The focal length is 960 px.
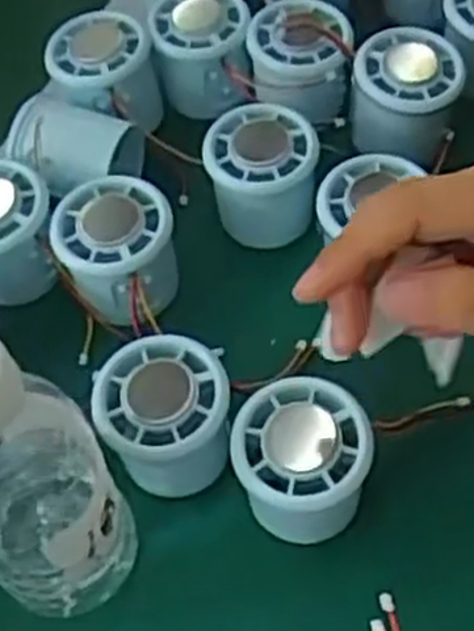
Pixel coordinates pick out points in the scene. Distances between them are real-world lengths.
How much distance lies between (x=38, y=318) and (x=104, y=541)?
171 mm

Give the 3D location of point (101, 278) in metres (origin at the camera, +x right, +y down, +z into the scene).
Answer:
(-0.063, -0.018, 0.453)

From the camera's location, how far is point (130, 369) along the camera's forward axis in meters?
0.420

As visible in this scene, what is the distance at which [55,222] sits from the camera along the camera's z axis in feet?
1.528

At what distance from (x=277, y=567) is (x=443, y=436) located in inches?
3.76

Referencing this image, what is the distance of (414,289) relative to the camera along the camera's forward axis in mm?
303

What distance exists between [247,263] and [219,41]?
12.1 centimetres

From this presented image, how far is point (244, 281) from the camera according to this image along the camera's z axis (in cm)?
50.8

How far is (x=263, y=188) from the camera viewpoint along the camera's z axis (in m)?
0.461

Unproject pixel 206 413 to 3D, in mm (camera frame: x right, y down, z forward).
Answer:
(-12, 40, 404)

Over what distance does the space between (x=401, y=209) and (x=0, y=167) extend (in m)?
0.254

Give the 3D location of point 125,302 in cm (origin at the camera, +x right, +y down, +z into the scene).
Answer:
(-5.4, -0.7, 47.3)

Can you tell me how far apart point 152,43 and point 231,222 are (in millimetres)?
111

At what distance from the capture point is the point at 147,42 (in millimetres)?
513

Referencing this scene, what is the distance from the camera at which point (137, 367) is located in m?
0.418

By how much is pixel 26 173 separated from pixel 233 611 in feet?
0.750

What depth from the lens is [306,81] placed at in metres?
0.503

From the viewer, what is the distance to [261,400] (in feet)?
1.327
